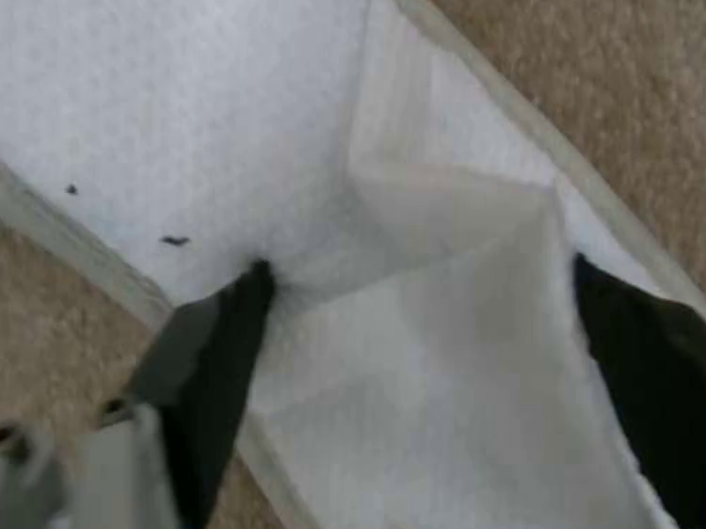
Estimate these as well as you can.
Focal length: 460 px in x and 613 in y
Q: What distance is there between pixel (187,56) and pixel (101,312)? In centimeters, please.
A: 5.8
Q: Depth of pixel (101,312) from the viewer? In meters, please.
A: 0.132
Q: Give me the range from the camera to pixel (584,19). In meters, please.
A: 0.131
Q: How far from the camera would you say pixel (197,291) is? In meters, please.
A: 0.132
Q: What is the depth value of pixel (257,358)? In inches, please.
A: 5.3
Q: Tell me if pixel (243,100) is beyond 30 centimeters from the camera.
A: no
